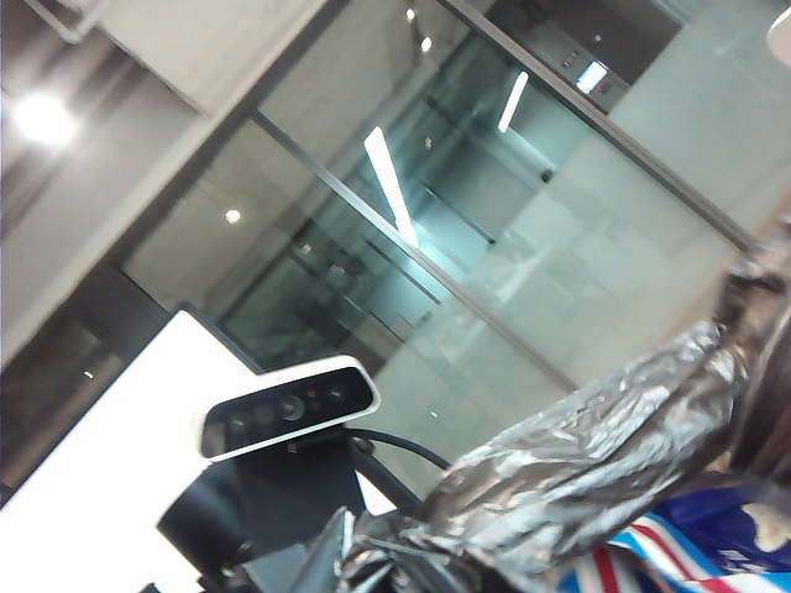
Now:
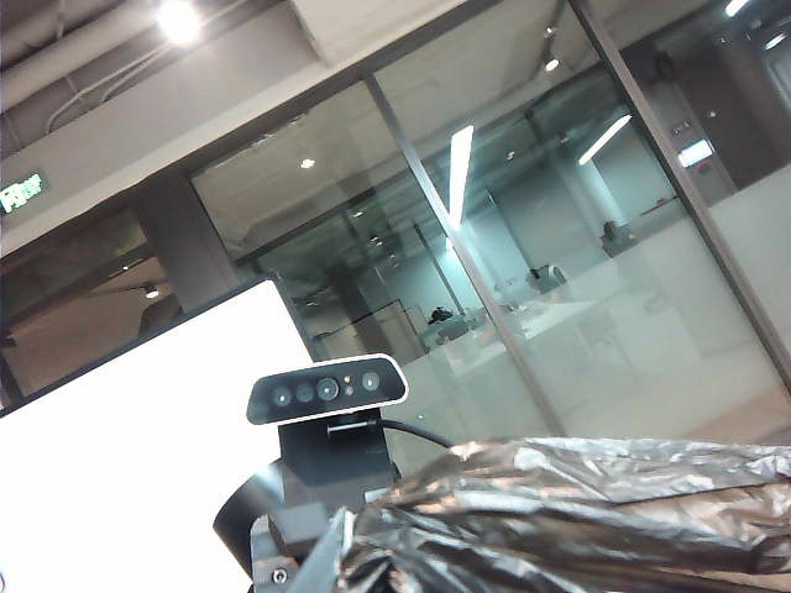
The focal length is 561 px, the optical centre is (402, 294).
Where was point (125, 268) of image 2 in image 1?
[89, 375]
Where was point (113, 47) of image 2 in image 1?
[0, 172]
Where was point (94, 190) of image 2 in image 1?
[31, 312]
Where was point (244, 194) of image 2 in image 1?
[178, 264]
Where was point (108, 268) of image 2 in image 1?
[74, 382]
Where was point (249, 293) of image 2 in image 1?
[168, 329]
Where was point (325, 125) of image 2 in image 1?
[230, 172]
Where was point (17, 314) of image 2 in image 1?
[3, 458]
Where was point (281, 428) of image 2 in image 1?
moved
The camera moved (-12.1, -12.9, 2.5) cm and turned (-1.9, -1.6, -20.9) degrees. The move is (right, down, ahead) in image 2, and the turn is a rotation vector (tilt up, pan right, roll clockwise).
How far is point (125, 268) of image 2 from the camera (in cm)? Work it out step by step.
Same point in image 1: (89, 375)
Lens distortion: small
With the camera's turn undone = (89, 375) rotated by (1.9, 1.6, 20.9) degrees = (104, 243)
Parallax in y = 243 - 268 = -25 px
Pixels from centre = 243 - 294 = -51 px
Depth = (focal length * move down - pixels from centre * move ahead) / parallax = (561 * (-12.9) - (-51) * 2.5) / (-25) = (-7236.9 - (-127.5)) / (-25) = -7109.4 / (-25) = 284.4 cm
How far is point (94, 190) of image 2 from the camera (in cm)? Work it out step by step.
Same point in image 1: (31, 312)
Lens distortion: small
With the camera's turn undone = (31, 312) rotated by (1.9, 1.6, 20.9) degrees = (73, 165)
Parallax in y = 165 - 190 = -25 px
Pixels from centre = 165 - 294 = -129 px
Depth = (focal length * move down - pixels from centre * move ahead) / parallax = (561 * (-12.9) - (-129) * 2.5) / (-25) = (-7236.9 - (-322.5)) / (-25) = -6914.4 / (-25) = 276.6 cm
